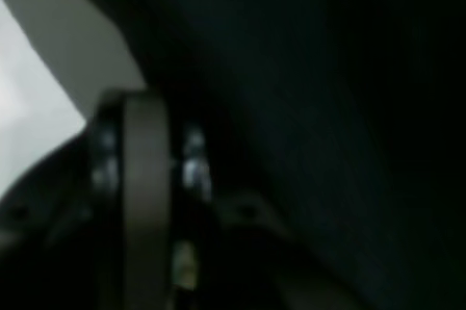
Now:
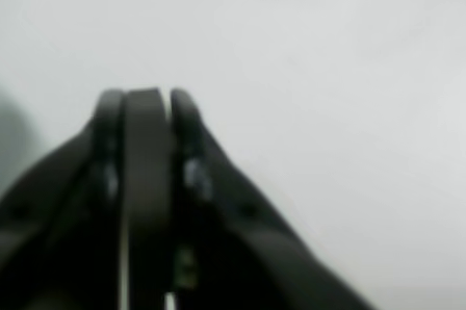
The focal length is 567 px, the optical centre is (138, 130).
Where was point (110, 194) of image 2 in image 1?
on the gripper
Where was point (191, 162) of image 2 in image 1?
on the gripper
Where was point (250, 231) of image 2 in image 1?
on the gripper
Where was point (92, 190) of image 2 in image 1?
on the gripper
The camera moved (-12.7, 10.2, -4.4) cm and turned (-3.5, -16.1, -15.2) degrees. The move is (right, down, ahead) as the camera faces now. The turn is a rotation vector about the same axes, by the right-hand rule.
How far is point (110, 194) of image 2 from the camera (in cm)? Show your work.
Match in image 1: it moves with the camera, so can't triangulate
Depth by eye ≈ 9.4 cm
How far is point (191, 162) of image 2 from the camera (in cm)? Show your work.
Match in image 1: it moves with the camera, so can't triangulate
Depth by eye ≈ 9.5 cm
